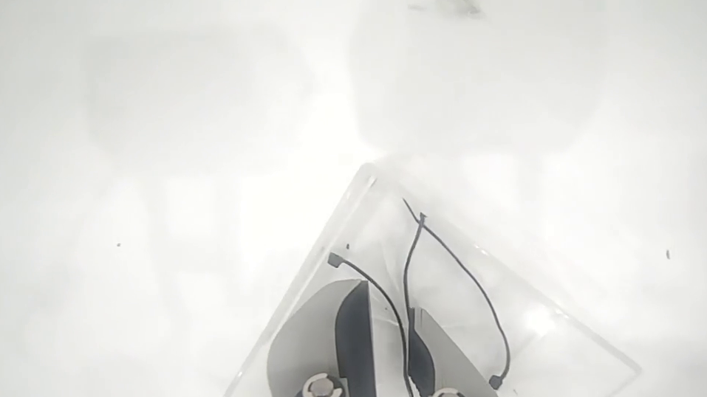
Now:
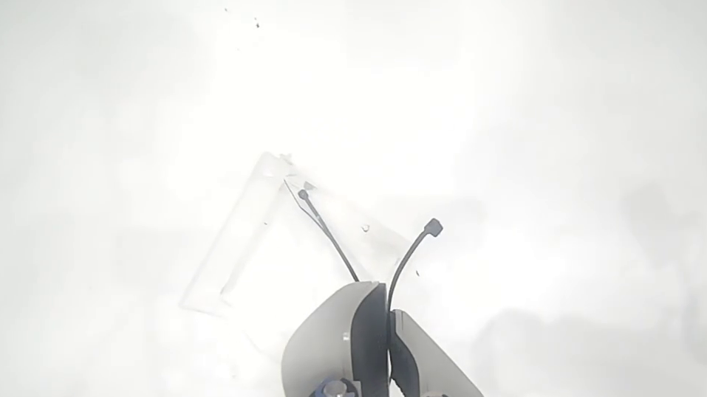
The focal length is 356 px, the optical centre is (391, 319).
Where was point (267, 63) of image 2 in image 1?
out of view
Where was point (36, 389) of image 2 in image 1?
[72, 374]
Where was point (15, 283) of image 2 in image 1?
[6, 232]
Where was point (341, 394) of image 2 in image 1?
moved
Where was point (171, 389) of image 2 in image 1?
[248, 389]
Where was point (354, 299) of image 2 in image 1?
moved
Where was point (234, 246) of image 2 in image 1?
[344, 182]
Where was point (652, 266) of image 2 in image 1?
out of view
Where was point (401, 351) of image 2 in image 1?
moved
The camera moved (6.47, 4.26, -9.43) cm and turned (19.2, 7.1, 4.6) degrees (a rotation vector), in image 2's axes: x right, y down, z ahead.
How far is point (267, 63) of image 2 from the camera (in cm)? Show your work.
Match in image 1: out of view, so can't triangulate
Depth by eye: about 20.6 cm
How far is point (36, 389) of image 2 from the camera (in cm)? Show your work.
Match in image 1: (72, 374)
Lens distortion: too large to triangulate
Depth by eye: about 21.9 cm
